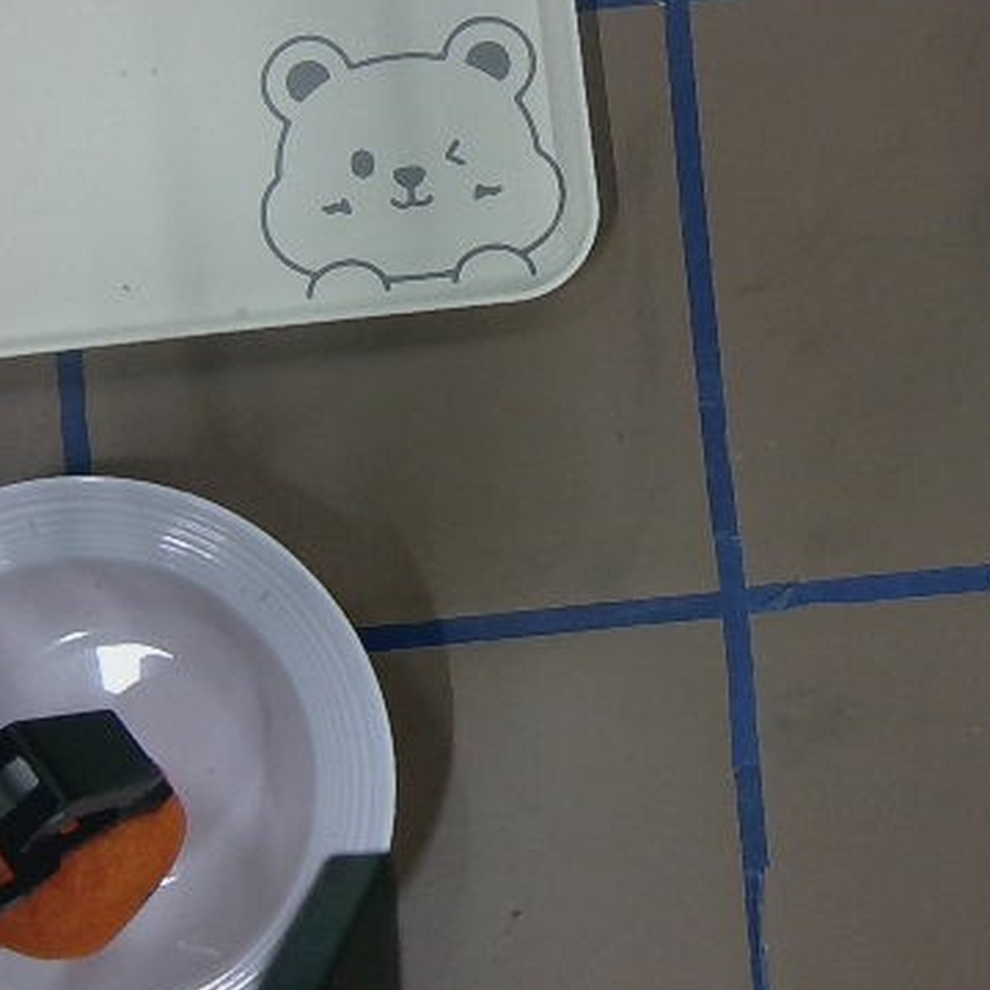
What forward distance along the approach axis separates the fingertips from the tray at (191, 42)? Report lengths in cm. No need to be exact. Around 35 cm to go.
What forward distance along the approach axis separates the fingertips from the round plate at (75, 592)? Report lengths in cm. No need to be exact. Around 30 cm to go.
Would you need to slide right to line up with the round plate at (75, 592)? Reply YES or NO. NO
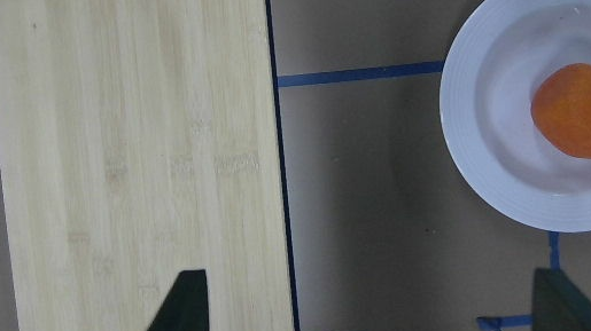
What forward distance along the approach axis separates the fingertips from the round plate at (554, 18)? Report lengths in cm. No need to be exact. Around 30 cm to go.
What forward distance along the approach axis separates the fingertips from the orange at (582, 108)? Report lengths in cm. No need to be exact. Around 25 cm to go.
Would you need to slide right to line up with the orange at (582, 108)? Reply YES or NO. YES
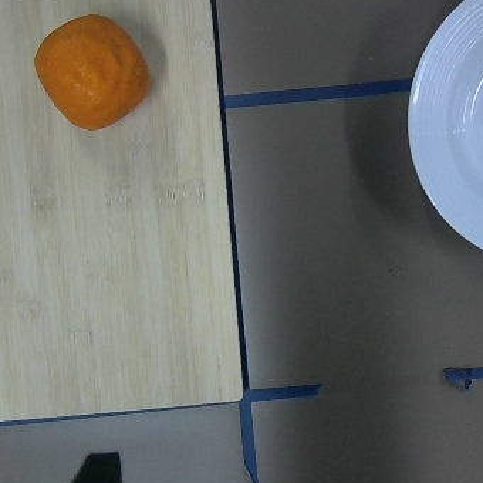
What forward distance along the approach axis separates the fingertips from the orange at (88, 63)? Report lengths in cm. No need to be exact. Around 28 cm to go.
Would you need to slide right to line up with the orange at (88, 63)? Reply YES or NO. NO
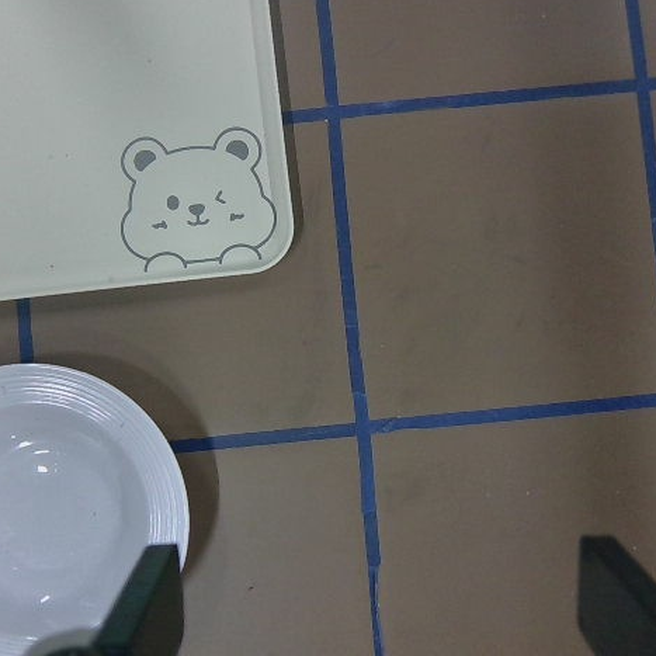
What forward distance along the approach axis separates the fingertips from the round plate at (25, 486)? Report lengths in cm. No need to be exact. Around 31 cm to go.
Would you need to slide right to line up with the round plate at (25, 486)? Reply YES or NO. NO
